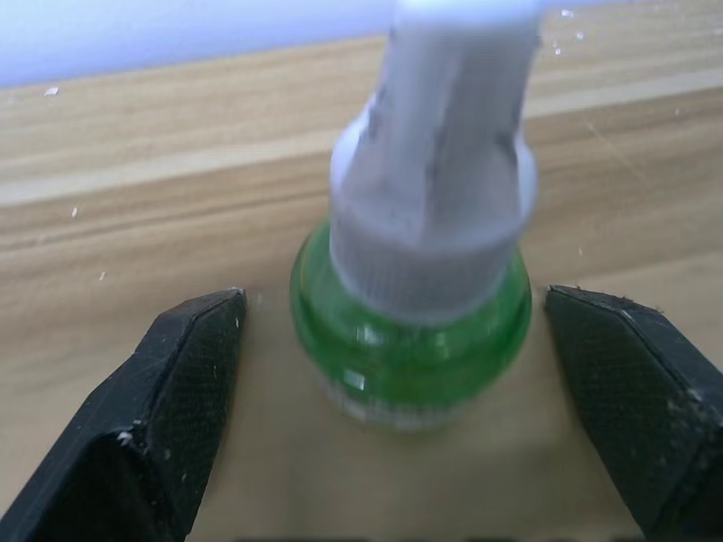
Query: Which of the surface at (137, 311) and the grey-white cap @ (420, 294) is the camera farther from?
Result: The surface at (137, 311)
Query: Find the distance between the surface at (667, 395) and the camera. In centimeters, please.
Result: 6.2 centimeters
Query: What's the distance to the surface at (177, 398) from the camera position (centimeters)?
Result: 6.5 centimeters
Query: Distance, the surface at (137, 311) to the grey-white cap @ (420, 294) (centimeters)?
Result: 7.7 centimeters
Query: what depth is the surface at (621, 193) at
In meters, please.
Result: 0.129 meters
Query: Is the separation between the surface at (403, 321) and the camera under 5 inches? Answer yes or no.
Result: Yes
